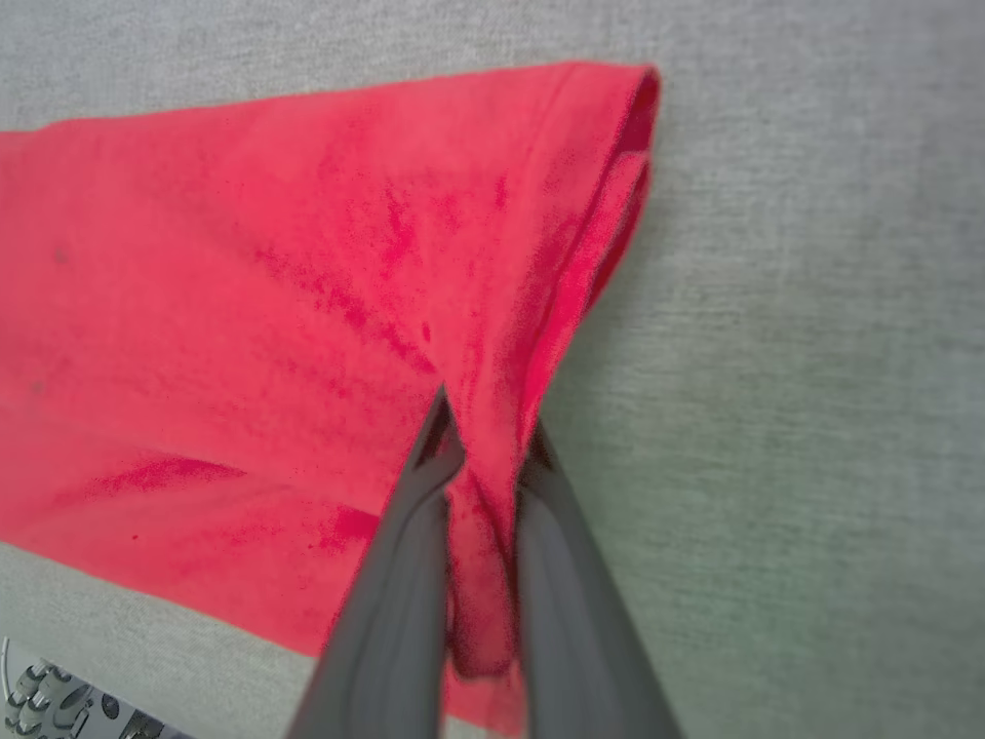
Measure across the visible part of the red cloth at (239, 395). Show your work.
Actual span ≈ 14.8 cm
Edges: (239, 105), (239, 625)
Span in pixels = 625 - 105 = 520 px
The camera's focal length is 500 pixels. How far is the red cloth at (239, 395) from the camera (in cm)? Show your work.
Distance = focal length × actual span / span in pixels = 500 × 14.8 / 520 = 14.2 cm
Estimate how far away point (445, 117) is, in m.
0.105
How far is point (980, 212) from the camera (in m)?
0.089
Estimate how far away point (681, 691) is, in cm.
11.0
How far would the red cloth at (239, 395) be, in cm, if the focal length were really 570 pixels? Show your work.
Distance = focal length × actual span / span in pixels = 570 × 14.8 / 520 = 16.2 cm
